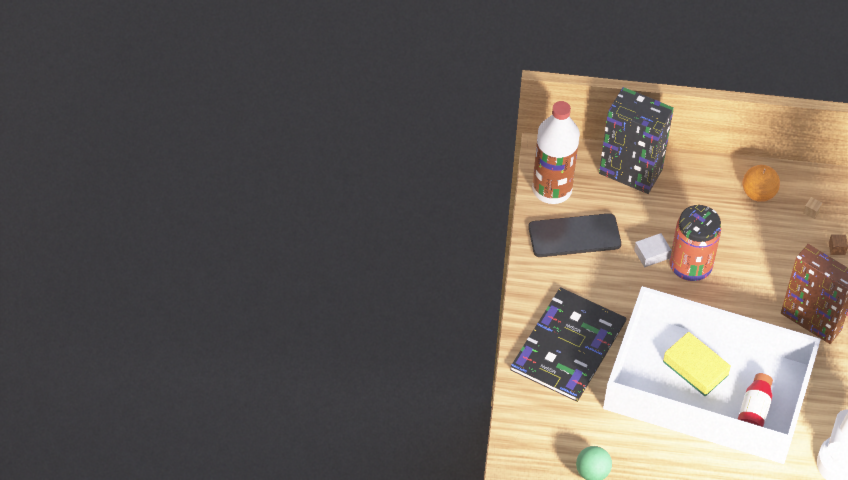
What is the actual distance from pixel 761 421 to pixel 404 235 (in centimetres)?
152.9

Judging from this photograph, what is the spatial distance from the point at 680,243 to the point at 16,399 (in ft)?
5.39

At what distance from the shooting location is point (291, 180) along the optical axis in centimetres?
505.4

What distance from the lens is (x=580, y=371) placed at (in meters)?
3.67

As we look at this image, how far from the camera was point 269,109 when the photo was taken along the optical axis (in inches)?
203.53

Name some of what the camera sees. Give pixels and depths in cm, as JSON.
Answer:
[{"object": "block", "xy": [838, 244], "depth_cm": 381.1}]

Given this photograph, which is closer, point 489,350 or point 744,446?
point 744,446

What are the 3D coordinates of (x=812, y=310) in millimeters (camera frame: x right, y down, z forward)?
(635, 115, 3692)

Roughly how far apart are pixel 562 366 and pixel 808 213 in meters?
0.54

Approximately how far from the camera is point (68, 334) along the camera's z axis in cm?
480.3

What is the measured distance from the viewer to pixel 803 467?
3.59 m

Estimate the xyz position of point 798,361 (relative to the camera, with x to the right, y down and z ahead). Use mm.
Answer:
(614, 199, 3698)

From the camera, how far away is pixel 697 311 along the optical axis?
368.2 cm

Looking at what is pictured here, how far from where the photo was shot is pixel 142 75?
17.121 ft

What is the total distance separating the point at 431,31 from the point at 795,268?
1851 mm

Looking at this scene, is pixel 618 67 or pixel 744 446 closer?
pixel 744 446

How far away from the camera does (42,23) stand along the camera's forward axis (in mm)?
5302

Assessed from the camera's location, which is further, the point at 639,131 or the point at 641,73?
the point at 641,73
